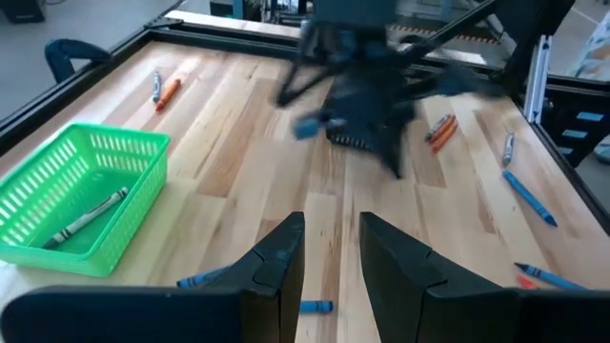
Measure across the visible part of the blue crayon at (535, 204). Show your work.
True size ≈ 9.2 cm
Endpoints: (503, 171), (556, 226)
Apparent size = √((556 − 503)² + (226 − 171)²) = 76 px
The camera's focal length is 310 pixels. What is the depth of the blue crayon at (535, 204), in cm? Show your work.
Depth = focal length × true size ÷ apparent size = 310 × 9.2 ÷ 76 = 37.5 cm
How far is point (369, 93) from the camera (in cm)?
25.3
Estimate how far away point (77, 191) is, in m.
0.329
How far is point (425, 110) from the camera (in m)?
0.530
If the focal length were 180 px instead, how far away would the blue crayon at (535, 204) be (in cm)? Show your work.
Depth = focal length × true size ÷ apparent size = 180 × 9.2 ÷ 76 = 21.8 cm
